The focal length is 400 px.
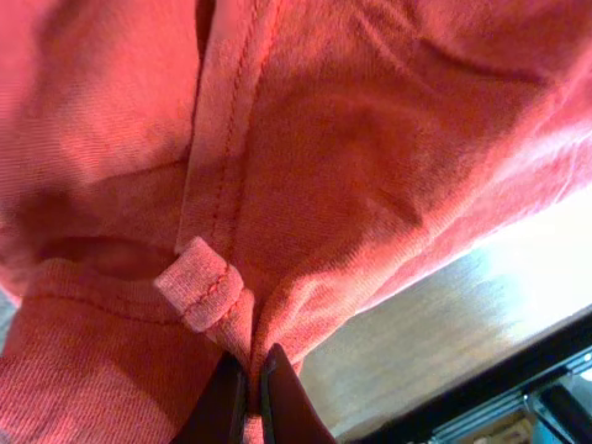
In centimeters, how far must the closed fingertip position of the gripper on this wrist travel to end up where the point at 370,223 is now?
6.4

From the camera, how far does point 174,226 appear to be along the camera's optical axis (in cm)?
13.8

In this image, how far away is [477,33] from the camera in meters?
0.14

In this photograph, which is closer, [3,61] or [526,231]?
[3,61]

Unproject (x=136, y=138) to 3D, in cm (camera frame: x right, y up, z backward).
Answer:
(-4.9, 2.6, -12.0)

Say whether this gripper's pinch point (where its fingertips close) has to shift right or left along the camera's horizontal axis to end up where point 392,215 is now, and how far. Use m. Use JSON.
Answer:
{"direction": "right", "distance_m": 0.042}

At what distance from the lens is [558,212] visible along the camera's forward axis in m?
0.25

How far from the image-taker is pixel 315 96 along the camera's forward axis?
0.14 m

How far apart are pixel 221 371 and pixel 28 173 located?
86mm

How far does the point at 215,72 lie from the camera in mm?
119

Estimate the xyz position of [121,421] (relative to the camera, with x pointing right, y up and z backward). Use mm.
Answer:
(-44, -50, -97)

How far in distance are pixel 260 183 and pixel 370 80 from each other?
50 millimetres

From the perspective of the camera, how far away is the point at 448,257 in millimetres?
211

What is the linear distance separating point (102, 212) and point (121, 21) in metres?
0.06

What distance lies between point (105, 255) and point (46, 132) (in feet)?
0.15

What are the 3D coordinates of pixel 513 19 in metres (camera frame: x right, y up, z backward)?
(0.073, 0.068, -0.141)

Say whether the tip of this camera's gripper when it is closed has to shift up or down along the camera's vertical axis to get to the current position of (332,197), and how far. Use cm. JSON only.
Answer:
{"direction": "up", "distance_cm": 4.2}

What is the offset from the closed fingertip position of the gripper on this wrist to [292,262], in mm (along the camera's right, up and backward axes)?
(9, 20, -42)

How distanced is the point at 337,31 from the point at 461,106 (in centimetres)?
5.1

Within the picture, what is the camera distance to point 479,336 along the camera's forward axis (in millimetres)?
319

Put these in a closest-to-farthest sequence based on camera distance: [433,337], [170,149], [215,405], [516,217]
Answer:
1. [215,405]
2. [170,149]
3. [516,217]
4. [433,337]

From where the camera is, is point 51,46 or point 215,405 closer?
point 215,405

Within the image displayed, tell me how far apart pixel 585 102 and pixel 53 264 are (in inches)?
8.33

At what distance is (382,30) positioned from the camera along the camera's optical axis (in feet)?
0.43

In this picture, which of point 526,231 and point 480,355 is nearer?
point 526,231

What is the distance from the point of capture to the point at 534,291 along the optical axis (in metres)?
0.30

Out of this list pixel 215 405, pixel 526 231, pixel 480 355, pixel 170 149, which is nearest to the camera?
pixel 215 405
